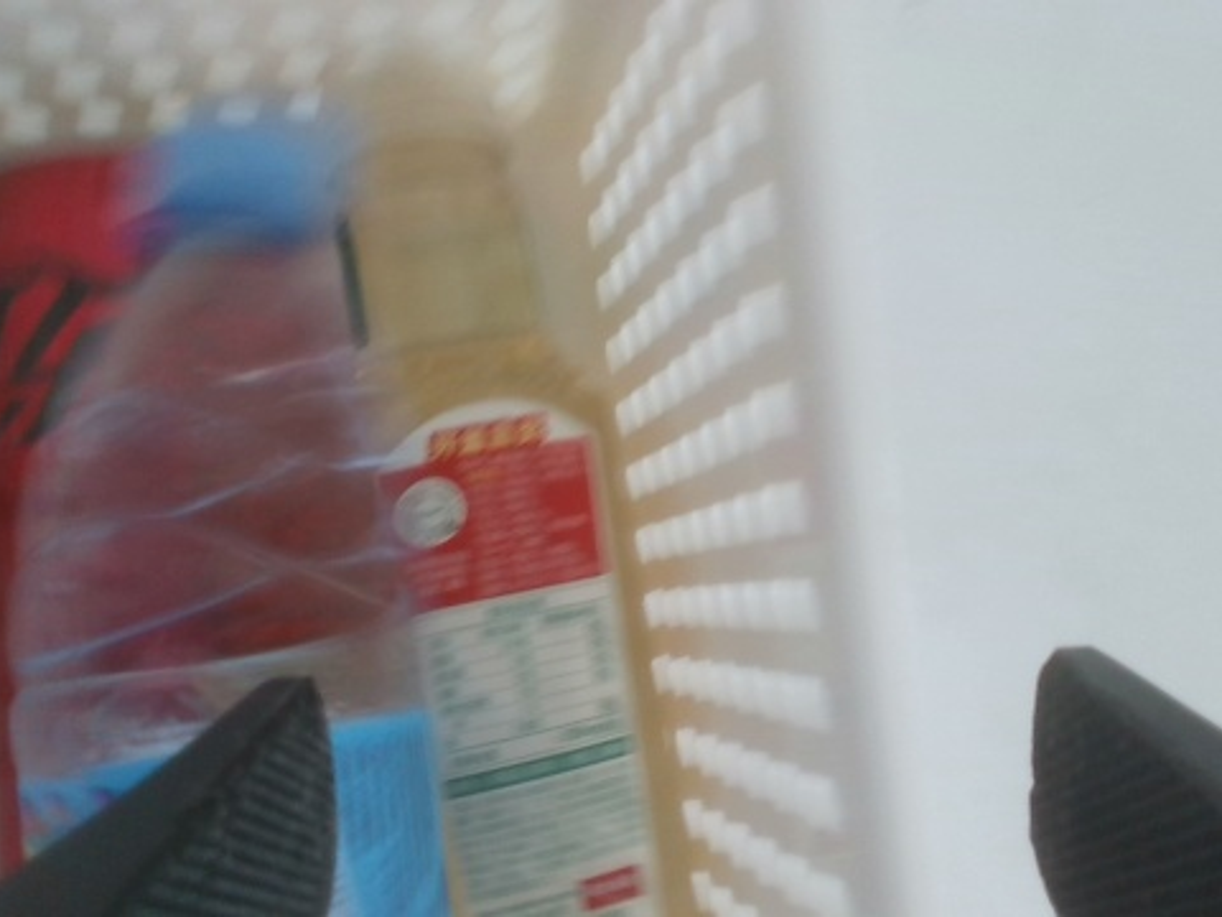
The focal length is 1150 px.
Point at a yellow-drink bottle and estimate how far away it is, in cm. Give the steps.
Pixel: (484, 510)
Edge pixels: (397, 534), (615, 496)
Span in the image = √((615 - 397)² + (534 - 496)²) = 221 px
Actual span ≈ 4.4 cm
Distance = focal length × actual span / span in the image = 1150 × 4.4 / 221 = 22.9 cm
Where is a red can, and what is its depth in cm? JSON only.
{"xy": [44, 281], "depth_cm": 22.6}
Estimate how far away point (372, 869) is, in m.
0.19
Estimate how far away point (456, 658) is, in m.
0.22
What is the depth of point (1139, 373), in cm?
32.9
